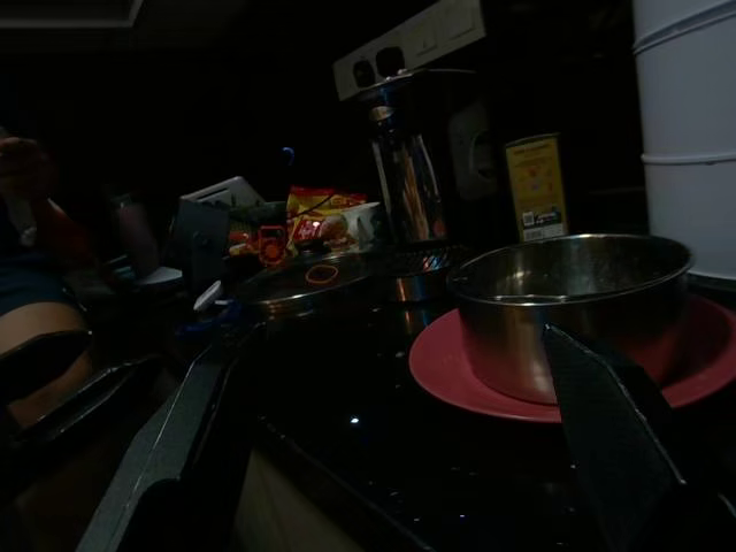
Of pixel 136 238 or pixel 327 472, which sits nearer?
pixel 327 472

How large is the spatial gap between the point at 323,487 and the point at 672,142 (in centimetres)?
38.4

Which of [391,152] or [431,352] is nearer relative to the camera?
[431,352]

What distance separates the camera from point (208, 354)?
3.37 inches

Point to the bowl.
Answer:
(569, 304)

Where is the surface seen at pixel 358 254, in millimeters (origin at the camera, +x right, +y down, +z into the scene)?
(-16, -23, 787)

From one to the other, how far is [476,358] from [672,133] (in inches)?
10.35

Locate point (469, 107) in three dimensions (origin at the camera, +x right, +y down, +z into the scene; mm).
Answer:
(129, -202, 586)

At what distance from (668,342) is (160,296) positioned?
854 millimetres

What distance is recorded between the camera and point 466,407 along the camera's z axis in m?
0.27

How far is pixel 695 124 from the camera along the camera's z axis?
0.36 m

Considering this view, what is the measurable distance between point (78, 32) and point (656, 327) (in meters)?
1.25

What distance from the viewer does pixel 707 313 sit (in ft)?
0.99

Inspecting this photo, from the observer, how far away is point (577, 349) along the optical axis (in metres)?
0.09

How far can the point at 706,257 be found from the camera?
0.38 metres

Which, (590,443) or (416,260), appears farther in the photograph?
(416,260)

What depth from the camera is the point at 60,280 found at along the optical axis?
759 mm

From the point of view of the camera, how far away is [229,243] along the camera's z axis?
946 mm
